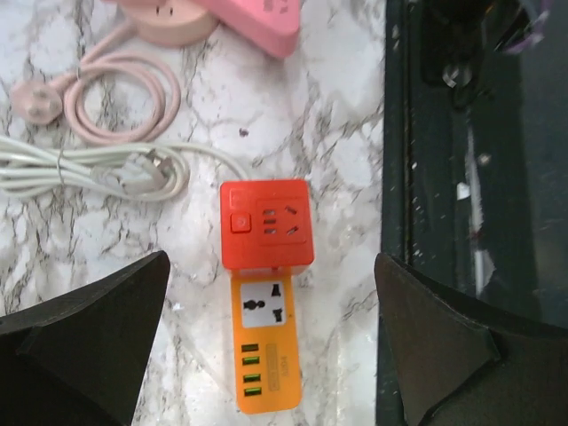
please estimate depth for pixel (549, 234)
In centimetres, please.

About 34.3 centimetres

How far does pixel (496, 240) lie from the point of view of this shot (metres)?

About 0.336 metres

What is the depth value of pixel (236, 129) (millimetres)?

About 339 millimetres

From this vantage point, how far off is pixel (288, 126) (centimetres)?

About 34.5 centimetres

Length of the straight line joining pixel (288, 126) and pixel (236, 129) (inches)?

About 2.0 inches

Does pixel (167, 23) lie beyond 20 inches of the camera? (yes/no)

No

